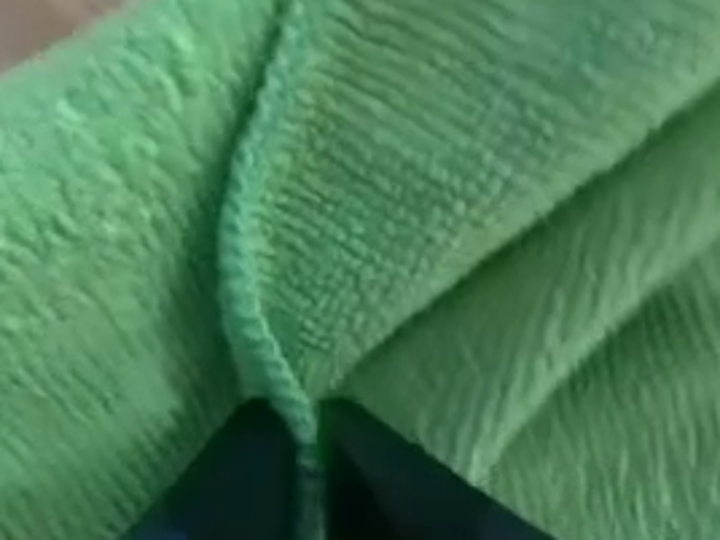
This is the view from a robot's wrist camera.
Range to the spot at pixel x=189, y=181?
Options: 2.2 cm | 9.6 cm | 4.6 cm
Answer:
9.6 cm
In this picture, how far from the camera is the spot at pixel x=119, y=428?
Options: 10.2 cm | 4.8 cm
Answer:
10.2 cm
Say the depth of the spot at pixel x=218, y=347.
Options: 10.3 cm | 22.2 cm
Answer:
10.3 cm
